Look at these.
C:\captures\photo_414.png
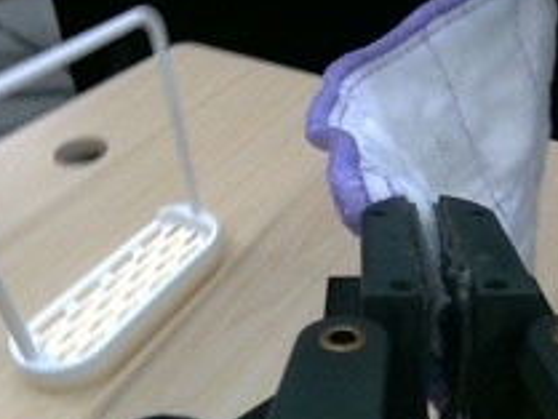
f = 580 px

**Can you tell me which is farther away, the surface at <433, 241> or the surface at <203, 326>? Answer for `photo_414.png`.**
The surface at <203, 326>

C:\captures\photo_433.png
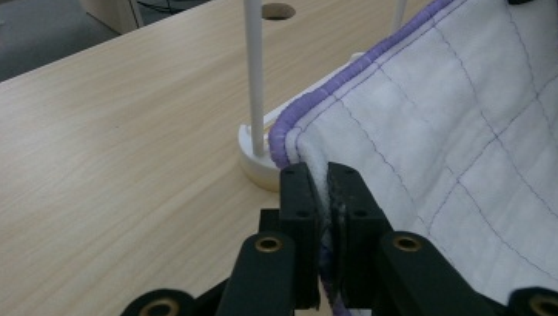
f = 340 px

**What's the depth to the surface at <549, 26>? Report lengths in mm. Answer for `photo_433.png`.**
209 mm

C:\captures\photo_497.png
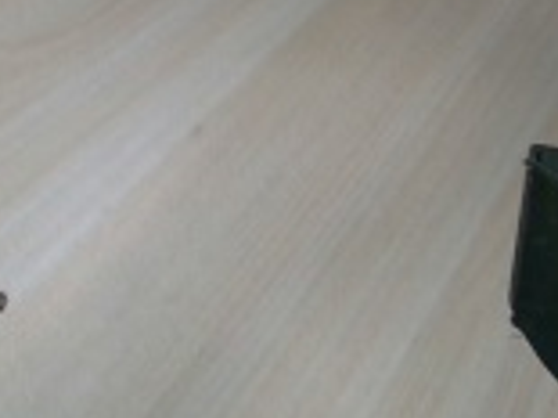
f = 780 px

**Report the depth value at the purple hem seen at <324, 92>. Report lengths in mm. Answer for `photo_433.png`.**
144 mm

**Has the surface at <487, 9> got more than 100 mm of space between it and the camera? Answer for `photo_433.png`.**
Yes

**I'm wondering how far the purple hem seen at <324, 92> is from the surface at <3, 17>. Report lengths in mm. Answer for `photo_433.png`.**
2290 mm

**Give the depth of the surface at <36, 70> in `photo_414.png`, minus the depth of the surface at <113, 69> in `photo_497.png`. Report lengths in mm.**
79 mm

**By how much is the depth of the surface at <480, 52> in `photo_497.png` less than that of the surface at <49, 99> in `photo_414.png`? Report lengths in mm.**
1710 mm

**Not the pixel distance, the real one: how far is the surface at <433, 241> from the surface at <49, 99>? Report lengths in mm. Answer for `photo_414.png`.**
2051 mm

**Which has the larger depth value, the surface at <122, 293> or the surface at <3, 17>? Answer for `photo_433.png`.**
The surface at <3, 17>

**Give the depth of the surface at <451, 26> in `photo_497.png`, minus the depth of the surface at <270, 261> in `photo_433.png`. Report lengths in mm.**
211 mm

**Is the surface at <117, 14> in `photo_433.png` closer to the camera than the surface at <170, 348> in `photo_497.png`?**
No

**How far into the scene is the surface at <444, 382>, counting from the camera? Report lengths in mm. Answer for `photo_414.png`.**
85 mm

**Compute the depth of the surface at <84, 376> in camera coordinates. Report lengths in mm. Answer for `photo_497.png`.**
175 mm

